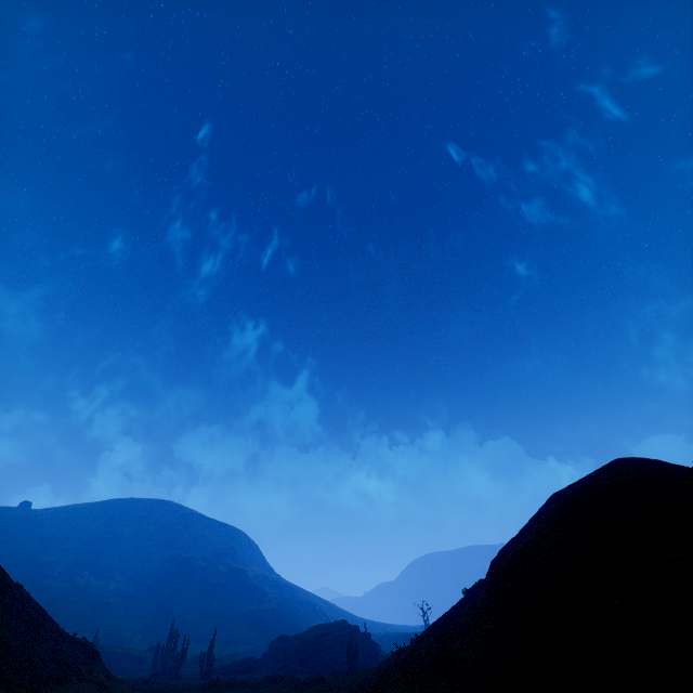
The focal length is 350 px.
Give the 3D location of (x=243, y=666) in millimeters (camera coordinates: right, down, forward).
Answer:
(-12124, 37515, 40625)

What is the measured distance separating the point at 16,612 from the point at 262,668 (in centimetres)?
3810

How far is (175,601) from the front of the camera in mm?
74812

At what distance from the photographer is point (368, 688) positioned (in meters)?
14.0

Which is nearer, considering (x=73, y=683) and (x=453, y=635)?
(x=453, y=635)

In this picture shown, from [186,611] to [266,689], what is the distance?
67.9m

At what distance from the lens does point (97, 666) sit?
1927 centimetres

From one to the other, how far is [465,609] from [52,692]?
1454 centimetres

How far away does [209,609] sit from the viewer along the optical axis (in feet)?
244

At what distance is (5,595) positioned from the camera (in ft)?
51.3

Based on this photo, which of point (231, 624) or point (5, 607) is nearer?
point (5, 607)

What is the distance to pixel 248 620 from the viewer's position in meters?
71.6

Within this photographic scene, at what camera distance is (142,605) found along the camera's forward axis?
241ft

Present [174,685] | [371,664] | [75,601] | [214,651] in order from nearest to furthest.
[174,685] < [371,664] < [214,651] < [75,601]

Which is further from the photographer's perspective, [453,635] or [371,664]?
[371,664]

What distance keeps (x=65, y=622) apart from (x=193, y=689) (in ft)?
215

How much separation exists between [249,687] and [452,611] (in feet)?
66.1

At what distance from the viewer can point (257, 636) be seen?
68438 millimetres

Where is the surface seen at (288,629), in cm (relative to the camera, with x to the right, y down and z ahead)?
(-1225, 5986, 7325)

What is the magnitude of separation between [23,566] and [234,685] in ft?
292

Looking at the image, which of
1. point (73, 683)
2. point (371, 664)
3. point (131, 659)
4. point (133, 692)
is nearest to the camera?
point (73, 683)

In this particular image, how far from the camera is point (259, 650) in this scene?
214ft

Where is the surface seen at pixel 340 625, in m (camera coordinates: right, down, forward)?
(-0.79, 37.19, 46.22)
